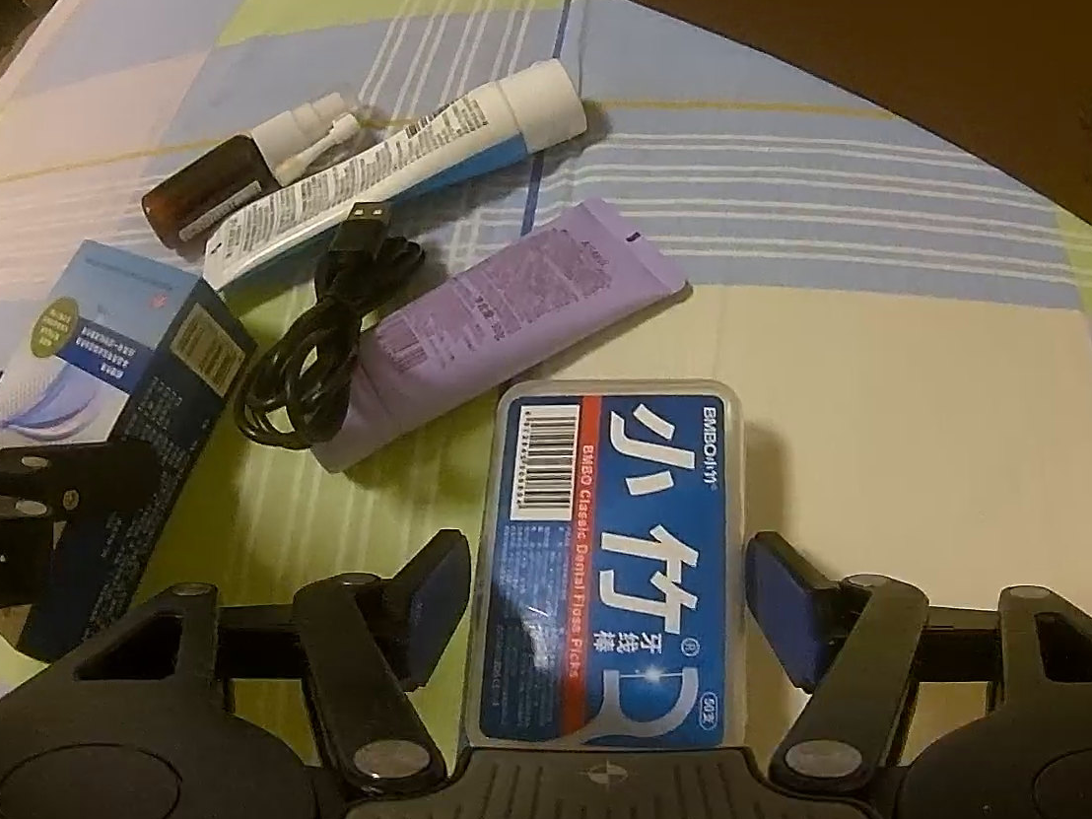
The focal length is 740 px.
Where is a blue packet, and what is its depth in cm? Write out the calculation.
Location: (610, 589)
Endpoints: (478, 562), (739, 565)
Apparent span = √((739 − 478)² + (565 − 562)²) = 261 px
True span ≈ 4.6 cm
Distance = focal length × true span / apparent span = 740 × 4.6 / 261 = 13.0 cm
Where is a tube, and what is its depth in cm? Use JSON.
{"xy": [522, 113], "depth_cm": 21.8}
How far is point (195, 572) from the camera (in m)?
0.181
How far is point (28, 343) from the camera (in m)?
0.174
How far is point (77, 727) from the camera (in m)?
0.051
